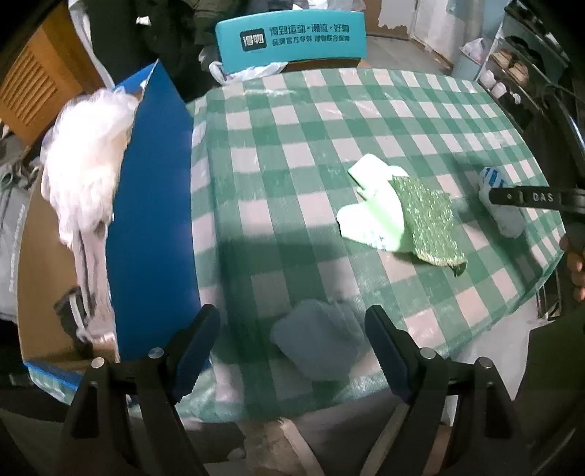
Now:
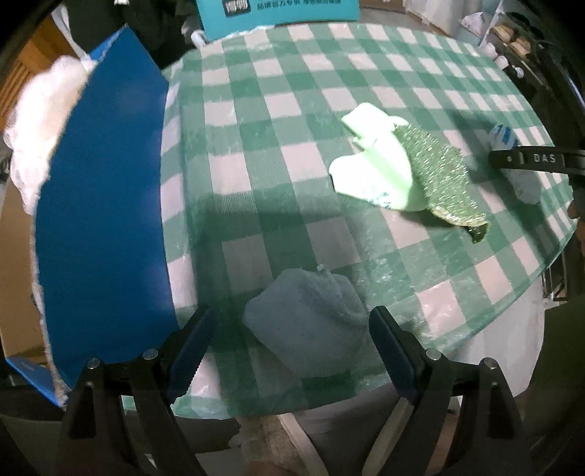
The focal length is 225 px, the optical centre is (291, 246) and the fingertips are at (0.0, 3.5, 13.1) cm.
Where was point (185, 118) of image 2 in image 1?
[214, 162]
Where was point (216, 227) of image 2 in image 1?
[245, 264]
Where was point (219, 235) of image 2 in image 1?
[248, 270]
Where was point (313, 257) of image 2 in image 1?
[323, 290]
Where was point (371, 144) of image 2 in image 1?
[372, 195]
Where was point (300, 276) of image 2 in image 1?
[314, 305]
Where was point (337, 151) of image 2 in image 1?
[344, 200]
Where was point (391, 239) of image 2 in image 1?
[385, 275]
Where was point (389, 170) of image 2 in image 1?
[386, 218]
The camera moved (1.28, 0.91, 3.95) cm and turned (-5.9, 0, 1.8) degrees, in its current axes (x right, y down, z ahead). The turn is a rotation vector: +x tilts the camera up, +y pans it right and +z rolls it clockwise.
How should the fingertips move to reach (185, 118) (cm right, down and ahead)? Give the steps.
Same point in image 1: (214, 162)
Lens distortion: too large to triangulate
Estimated depth ≈ 16.7 cm
Right of the camera ≈ -9.9 cm
Down from the camera ≈ -11.9 cm
From the fingertips = (right, down, depth) - fingertips = (-9.9, -11.9, 16.7) - (0.0, 3.5, 13.1) = (-9.9, -15.4, 3.6) cm
If I closed now, would that point be between the fingertips? no
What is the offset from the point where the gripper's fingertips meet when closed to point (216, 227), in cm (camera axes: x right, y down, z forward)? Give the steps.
Same point in image 1: (245, 264)
Lens distortion: too large to triangulate
Estimated depth ≈ 14.9 cm
Right of the camera ≈ -5.2 cm
Down from the camera ≈ -1.3 cm
From the fingertips = (right, down, depth) - fingertips = (-5.2, -1.3, 14.9) - (0.0, 3.5, 13.1) = (-5.2, -4.8, 1.8) cm
If I closed now, would that point be between the fingertips? no
